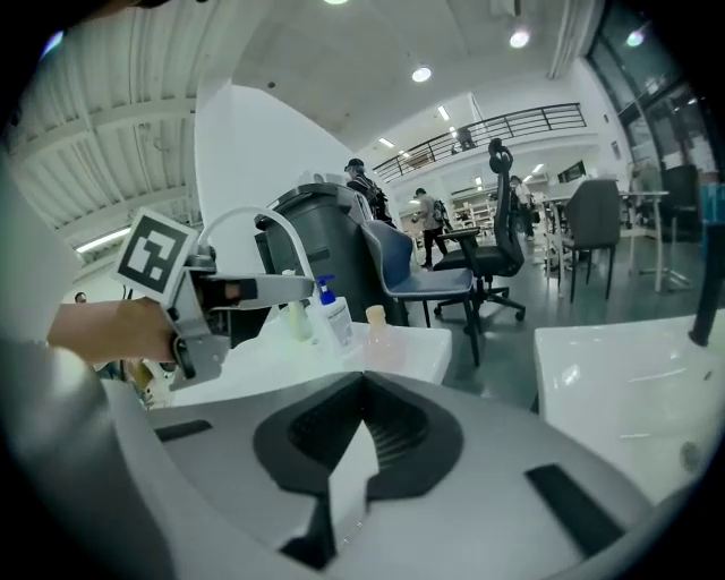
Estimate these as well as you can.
Along the viewing direction, how far away is the point at (482,292)?
Approx. 106.1 cm
Can you tell how far the bottle at (375,330) is from the camera?
Approx. 27.5 cm
Taking depth into account, what's the distance between the bottle at (375,330) and the point at (409,152)?
Approx. 612.0 cm
I want to know how far the point at (376,245) is from the camera.
Approx. 73.3 cm
What's the depth to the point at (261,291)?
Approx. 14.7 cm
If you stretched a string from the point at (482,292) straight to the point at (261,291), how long would it be?
Approx. 131.0 cm
What depth does the camera see the point at (242,224) at?
Approx. 78.4 cm
